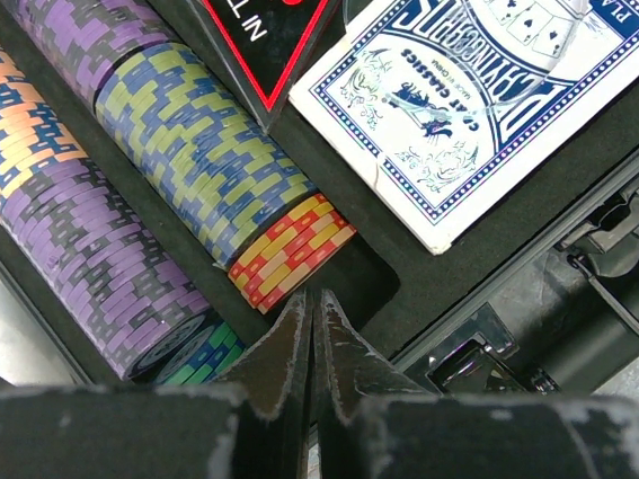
How far does the camera sit from the blue card deck located at (500,70) (centimetres)? Leave out the unit.
13.1
How far does the camera sit from the spot at pixel (346,103) (centimetres)? Leave out the unit.
14.2
How far does the camera sit from the spot at pixel (127,211) (centimetres)? Leave out the unit.
16.2
